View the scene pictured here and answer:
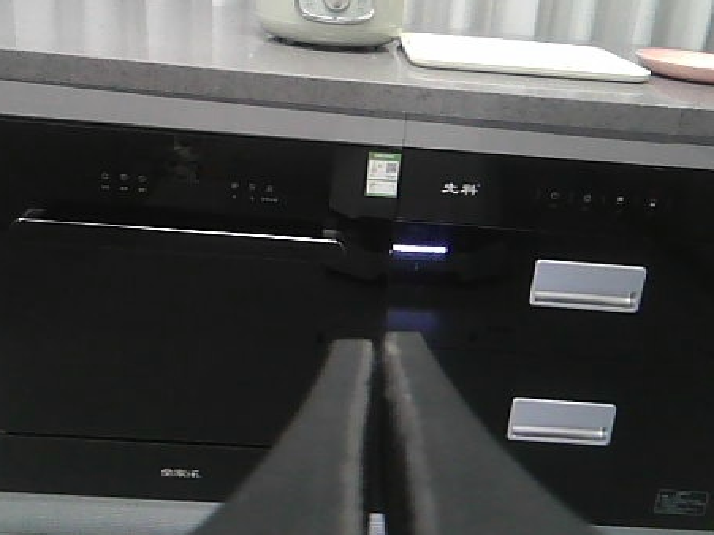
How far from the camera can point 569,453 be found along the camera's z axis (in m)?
1.28

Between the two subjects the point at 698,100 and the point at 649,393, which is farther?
the point at 649,393

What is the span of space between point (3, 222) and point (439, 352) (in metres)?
0.64

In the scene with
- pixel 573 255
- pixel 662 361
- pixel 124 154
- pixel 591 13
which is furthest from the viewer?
pixel 591 13

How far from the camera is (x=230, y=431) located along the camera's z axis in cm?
124.8

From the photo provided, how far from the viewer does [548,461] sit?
129.2 centimetres

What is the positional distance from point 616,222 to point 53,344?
0.82 meters

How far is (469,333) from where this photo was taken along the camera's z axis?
1.19 m

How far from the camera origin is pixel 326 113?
3.396 feet

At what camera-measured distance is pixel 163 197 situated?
42.63 inches

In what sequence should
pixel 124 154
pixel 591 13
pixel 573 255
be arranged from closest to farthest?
pixel 124 154 < pixel 573 255 < pixel 591 13

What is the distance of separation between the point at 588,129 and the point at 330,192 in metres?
0.36

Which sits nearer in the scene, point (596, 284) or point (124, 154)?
point (124, 154)

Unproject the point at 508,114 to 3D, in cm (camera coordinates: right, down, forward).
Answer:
(20.3, -20.3, 103.2)

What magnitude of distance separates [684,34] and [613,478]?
95.6 centimetres

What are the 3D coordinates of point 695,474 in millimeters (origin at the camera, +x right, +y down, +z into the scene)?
(549, 332, 1312)

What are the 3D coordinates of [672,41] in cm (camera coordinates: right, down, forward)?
(68.3, -48.8, 166.5)

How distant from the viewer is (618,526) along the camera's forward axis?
1.35 m

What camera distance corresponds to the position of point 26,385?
1.20m

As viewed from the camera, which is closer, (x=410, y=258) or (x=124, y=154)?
(x=124, y=154)

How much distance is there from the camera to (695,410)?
4.110ft

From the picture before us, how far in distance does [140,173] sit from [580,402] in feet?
2.43

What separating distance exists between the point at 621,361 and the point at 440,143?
0.45m
